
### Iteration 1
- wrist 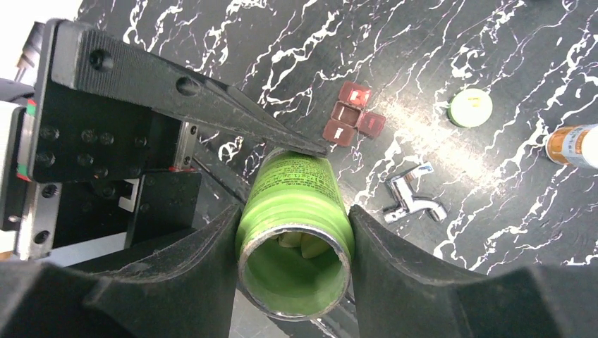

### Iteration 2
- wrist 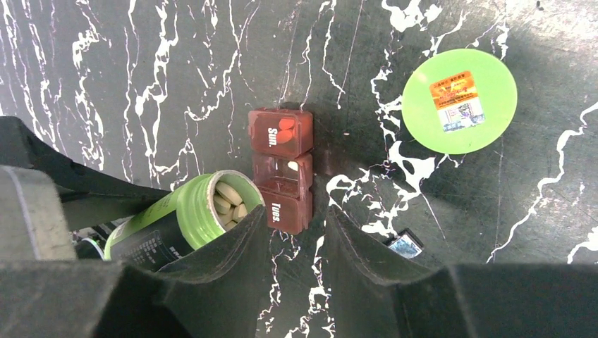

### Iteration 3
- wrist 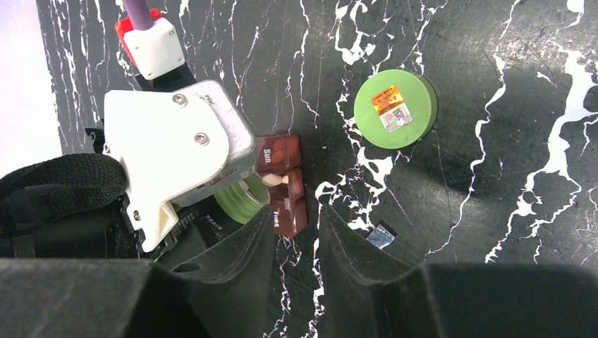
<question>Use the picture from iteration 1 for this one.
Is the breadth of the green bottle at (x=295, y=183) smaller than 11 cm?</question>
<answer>yes</answer>
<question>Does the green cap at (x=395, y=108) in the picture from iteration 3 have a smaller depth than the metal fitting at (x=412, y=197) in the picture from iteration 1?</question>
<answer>yes</answer>
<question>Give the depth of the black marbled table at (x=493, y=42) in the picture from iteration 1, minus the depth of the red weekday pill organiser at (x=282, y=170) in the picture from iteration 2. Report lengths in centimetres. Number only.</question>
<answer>18.5</answer>
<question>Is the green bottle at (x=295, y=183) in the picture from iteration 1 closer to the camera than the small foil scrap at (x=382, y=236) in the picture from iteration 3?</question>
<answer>yes</answer>
